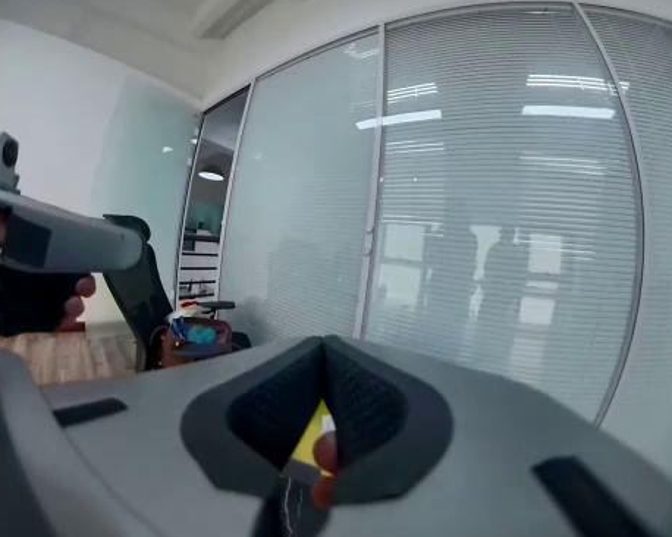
> The spot at 219,179 vs the spot at 163,217: how much deeper into the scene is the first?
0.39 metres
> I'm wondering how far the spot at 216,46 is from the spot at 386,25.
2.32 metres
> For this image, is the spot at 216,46 less than 0.92 metres away from the camera? Write 1 for yes and 0 for no.
0
